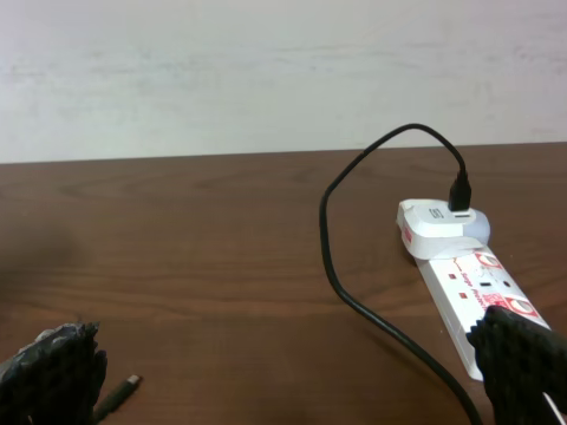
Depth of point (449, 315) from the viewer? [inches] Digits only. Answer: 11.5
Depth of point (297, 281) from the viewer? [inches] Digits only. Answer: 13.9
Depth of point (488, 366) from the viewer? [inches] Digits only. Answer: 3.3
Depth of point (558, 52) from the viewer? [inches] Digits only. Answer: 20.6
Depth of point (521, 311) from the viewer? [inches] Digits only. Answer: 10.9
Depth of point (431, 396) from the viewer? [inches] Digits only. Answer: 9.9
